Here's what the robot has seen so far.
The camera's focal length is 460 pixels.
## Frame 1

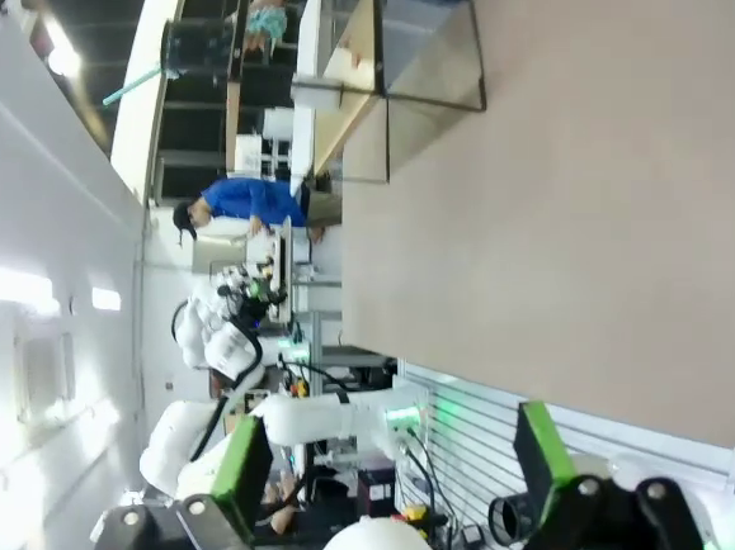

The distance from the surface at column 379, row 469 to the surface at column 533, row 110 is 233.7 centimetres.
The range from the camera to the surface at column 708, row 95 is 26.4 centimetres.
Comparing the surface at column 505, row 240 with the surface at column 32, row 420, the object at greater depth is the surface at column 32, row 420.
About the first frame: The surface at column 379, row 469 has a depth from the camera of 243.1 centimetres.
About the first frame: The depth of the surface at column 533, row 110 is 49.0 centimetres.
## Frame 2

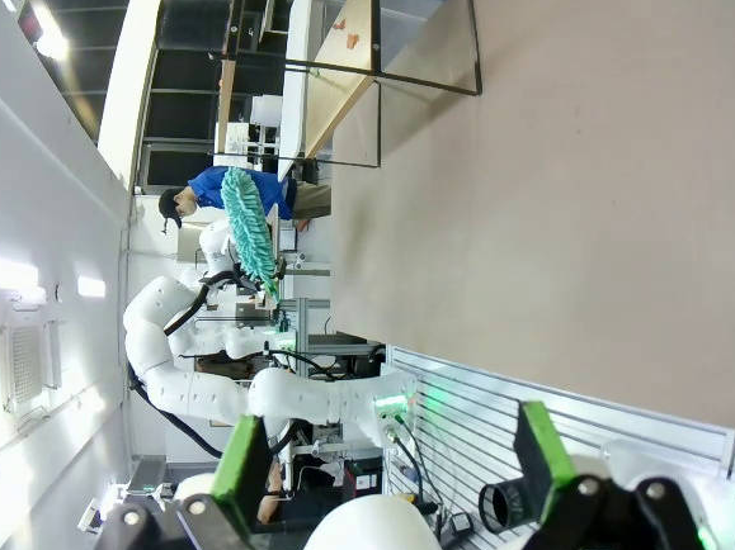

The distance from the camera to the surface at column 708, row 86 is 26.5 centimetres.
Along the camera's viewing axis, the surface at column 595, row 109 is 39.2 centimetres out.
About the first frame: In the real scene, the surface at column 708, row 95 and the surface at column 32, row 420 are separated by 338.6 centimetres, point to point.
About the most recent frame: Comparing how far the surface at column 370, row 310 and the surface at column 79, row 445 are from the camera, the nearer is the surface at column 370, row 310.
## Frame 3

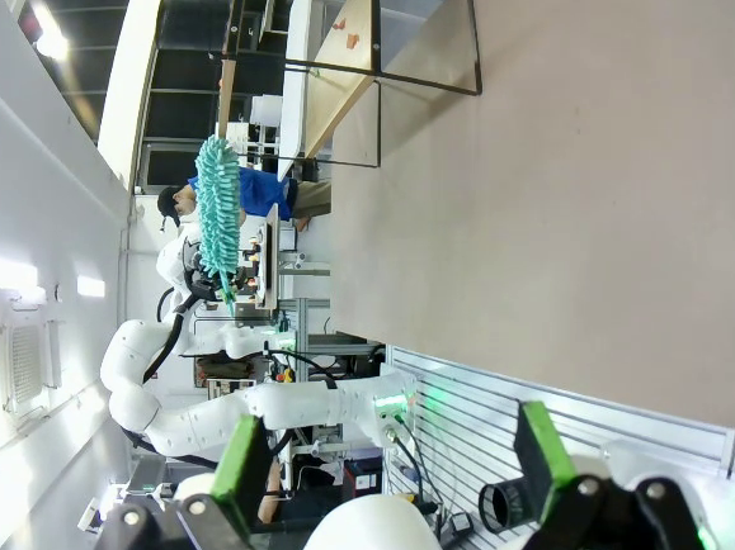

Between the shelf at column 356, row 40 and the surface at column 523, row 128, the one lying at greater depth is the shelf at column 356, row 40.
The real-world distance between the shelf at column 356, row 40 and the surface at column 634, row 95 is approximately 40.1 centimetres.
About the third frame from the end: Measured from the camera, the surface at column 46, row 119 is 246.2 centimetres away.
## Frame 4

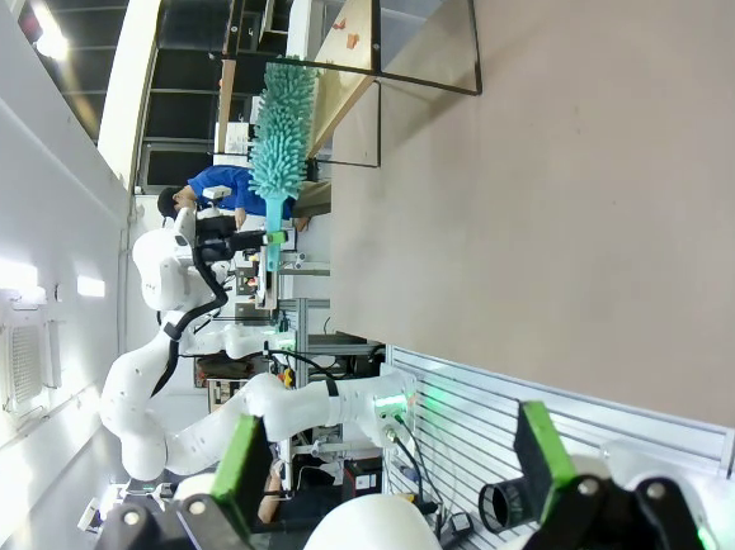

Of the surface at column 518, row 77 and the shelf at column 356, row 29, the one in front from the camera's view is the surface at column 518, row 77.
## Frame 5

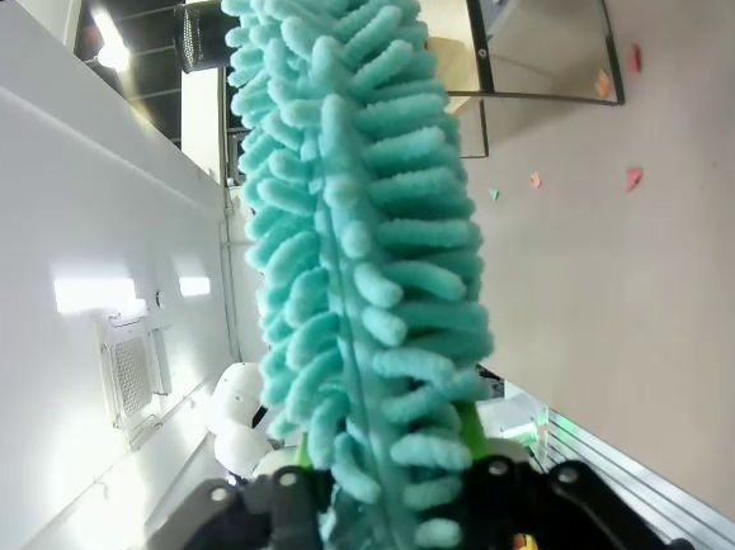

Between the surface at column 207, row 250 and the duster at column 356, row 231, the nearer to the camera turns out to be the duster at column 356, row 231.
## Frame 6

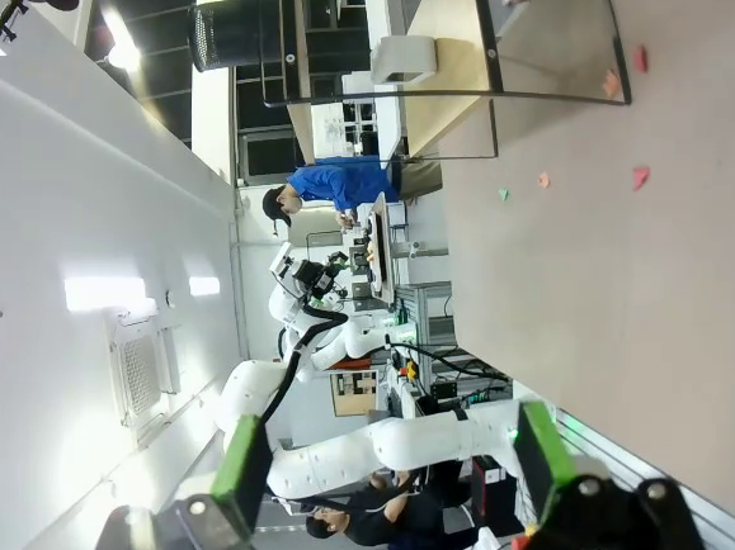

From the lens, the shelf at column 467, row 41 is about 40.4 centimetres away.
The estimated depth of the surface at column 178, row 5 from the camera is 488.7 centimetres.
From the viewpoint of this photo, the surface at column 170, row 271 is 369.0 centimetres away.
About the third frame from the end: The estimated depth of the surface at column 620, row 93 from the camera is 35.8 centimetres.
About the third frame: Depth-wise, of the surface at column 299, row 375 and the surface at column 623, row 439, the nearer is the surface at column 623, row 439.
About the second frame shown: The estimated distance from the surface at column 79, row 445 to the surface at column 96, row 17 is 513.6 centimetres.
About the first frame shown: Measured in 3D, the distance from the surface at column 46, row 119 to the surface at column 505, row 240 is 321.1 centimetres.
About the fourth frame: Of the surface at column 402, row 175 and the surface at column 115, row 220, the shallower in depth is the surface at column 402, row 175.
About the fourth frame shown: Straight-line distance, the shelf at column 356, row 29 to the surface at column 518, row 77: 24.8 centimetres.
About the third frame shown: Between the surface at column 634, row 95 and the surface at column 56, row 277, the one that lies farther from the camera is the surface at column 56, row 277.
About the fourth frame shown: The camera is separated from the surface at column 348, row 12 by 64.5 centimetres.
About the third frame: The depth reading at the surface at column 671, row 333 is 31.1 centimetres.
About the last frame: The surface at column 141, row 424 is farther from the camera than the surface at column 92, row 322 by 41.8 centimetres.
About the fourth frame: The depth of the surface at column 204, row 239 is 86.5 centimetres.
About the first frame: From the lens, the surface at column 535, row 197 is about 49.5 centimetres away.
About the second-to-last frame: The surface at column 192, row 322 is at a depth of 434.1 centimetres.
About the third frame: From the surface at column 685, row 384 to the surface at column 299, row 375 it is 236.1 centimetres.
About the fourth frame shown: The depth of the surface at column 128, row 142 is 510.2 centimetres.
